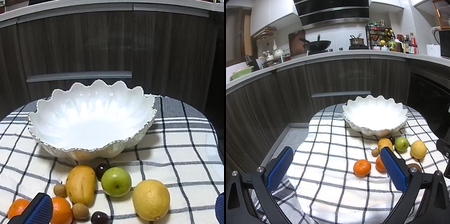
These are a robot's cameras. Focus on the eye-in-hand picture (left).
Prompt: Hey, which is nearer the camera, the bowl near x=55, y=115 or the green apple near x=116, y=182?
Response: the green apple

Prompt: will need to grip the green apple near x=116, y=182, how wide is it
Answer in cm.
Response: 4.7 cm

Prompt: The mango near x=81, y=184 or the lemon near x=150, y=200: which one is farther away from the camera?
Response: the mango

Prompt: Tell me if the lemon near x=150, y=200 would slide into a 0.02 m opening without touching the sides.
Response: no

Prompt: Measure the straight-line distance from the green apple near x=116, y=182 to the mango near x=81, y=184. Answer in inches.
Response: 2.2 in

